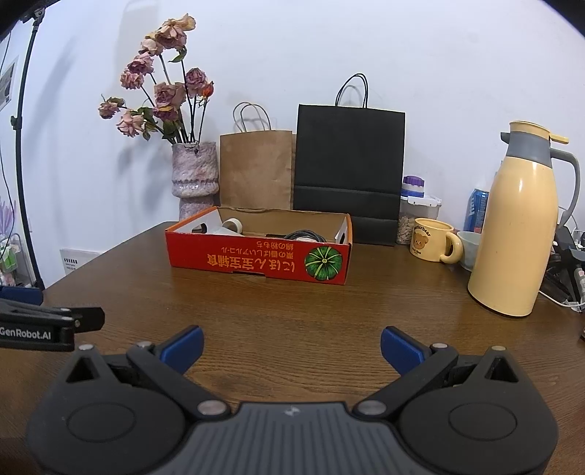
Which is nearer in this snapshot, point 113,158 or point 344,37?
point 344,37

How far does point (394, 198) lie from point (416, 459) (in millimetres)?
627

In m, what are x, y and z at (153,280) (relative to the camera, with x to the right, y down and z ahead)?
(-0.248, 0.029, 0.434)

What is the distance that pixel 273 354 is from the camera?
0.285 metres

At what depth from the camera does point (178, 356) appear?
3.97 inches

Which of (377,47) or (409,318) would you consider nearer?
(409,318)

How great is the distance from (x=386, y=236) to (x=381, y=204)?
0.081 meters

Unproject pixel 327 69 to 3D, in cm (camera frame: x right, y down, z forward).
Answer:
(9.2, -52.7, 59.7)

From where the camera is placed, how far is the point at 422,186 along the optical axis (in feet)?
1.945

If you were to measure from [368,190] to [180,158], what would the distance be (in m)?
0.480

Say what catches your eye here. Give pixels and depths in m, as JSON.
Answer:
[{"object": "red cardboard box", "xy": [256, 258], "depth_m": 0.440}, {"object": "jar", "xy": [417, 212], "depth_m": 0.606}, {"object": "cream thermos jug", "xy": [519, 234], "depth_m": 0.303}, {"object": "blue can", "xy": [477, 210], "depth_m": 0.626}, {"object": "yellow mug", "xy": [433, 239], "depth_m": 0.535}]

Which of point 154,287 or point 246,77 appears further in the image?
point 246,77

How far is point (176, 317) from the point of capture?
0.337m

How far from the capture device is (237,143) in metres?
0.670

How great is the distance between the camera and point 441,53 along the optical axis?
1.676ft

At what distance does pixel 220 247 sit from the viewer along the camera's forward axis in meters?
0.444

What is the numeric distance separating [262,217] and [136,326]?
414mm

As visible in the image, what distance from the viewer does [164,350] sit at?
9.2cm
